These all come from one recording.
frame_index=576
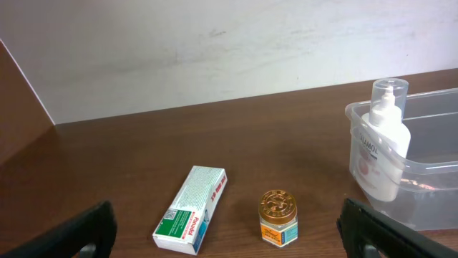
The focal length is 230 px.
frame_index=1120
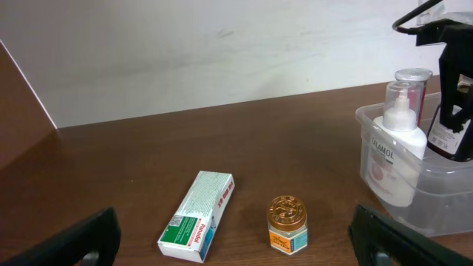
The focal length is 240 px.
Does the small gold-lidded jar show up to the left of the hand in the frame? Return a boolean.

False

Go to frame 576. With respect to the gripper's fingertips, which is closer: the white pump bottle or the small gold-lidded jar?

small gold-lidded jar

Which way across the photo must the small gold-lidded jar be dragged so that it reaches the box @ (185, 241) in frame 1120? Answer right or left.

left

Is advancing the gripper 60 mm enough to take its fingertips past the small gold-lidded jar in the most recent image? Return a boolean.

False

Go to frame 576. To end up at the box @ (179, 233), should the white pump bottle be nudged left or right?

left

